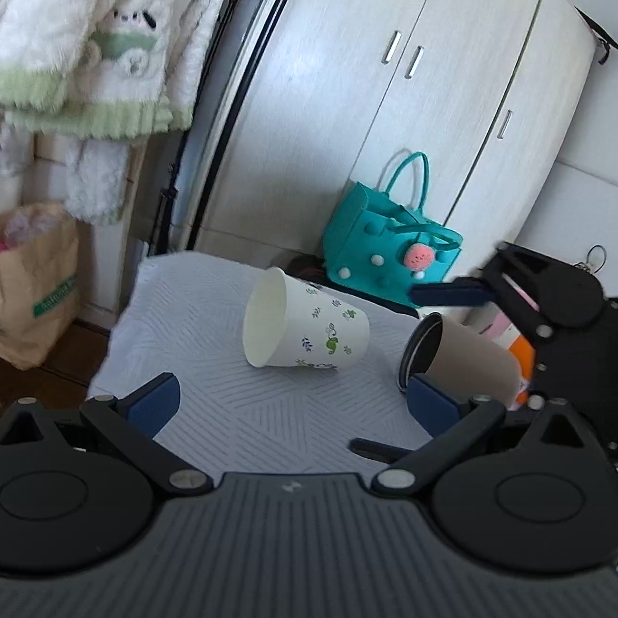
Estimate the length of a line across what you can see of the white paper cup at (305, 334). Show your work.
True size: about 5.7 cm
Edges: (305, 366), (307, 283)
Size in the image = sqrt((307 - 305)^2 + (366 - 283)^2) = 83 px
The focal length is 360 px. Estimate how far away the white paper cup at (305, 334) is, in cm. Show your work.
Distance from the camera = focal length * true size / size in the image = 360 * 5.7 / 83 = 24.7 cm
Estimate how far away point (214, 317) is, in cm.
27.6
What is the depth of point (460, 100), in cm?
75.8
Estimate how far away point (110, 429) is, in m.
0.073
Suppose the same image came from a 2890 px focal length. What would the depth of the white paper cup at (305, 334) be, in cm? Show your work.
Distance from the camera = focal length * true size / size in the image = 2890 * 5.7 / 83 = 198.5 cm
